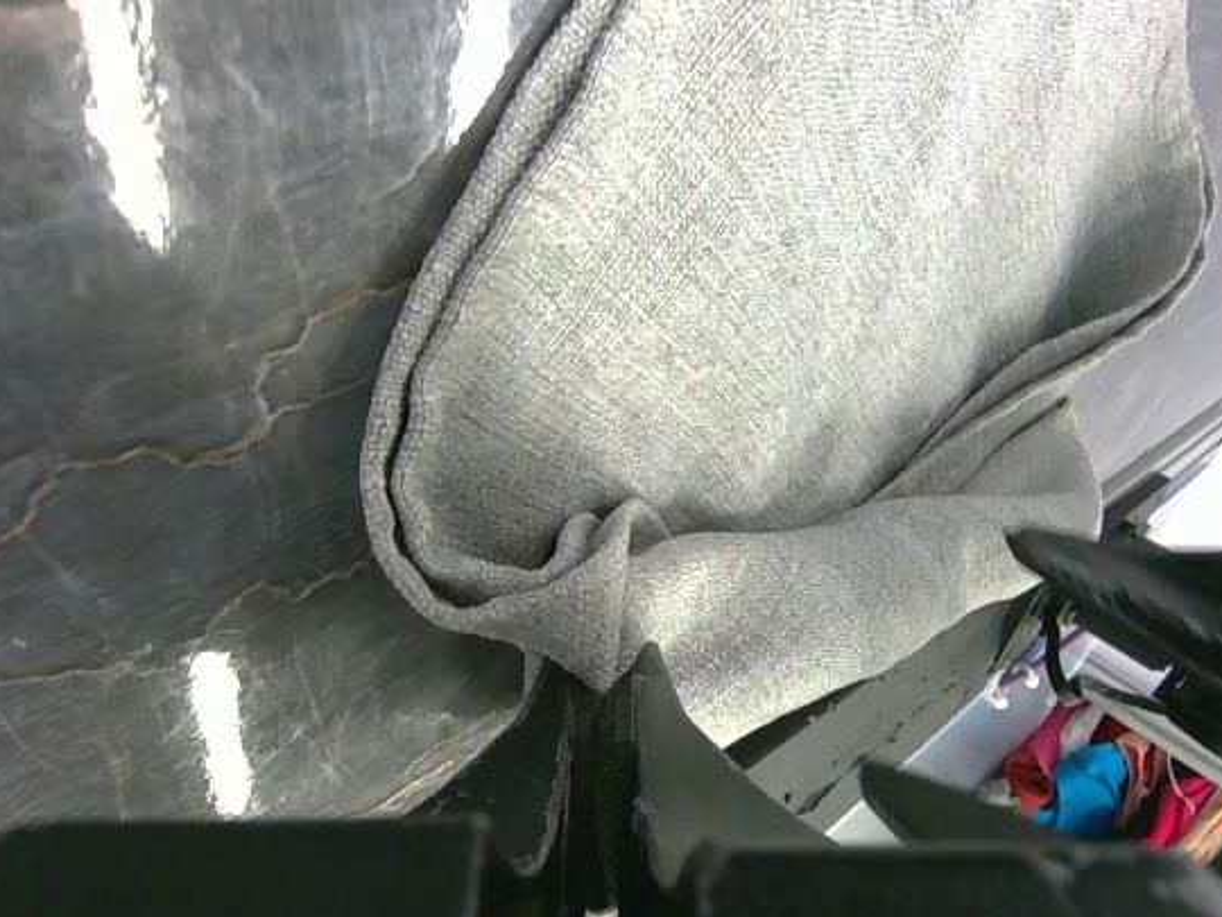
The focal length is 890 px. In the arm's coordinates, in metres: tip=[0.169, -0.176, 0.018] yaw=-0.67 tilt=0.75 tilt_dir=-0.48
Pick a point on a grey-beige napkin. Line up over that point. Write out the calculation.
Grey-beige napkin: at (786, 297)
Going straight down, the gripper lands at: (550, 609)
Gap right in the picture ≈ 0.054 m
Gap up in the picture ≈ 0.041 m
Picture right, in the arm's axes = (cos(yaw), sin(yaw)) = (cos(-0.67), sin(-0.67)) = (0.784, -0.621)
Picture up, in the arm's axes = (-sin(yaw), cos(yaw)) = (0.621, 0.784)
Move = gap right · picture right + gap up · picture up = 0.054 · (0.784, -0.621) + 0.041 · (0.621, 0.784) = (0.068, -0.001) m
Target = tip + move = (0.169, -0.176) + (0.068, -0.001) = (0.237, -0.177) m
Distance to move = √(0.068² + (-0.001)²) = 0.068 m
Already lined up (within 0.02 m)? 0.068 ≥ 0.02, so no
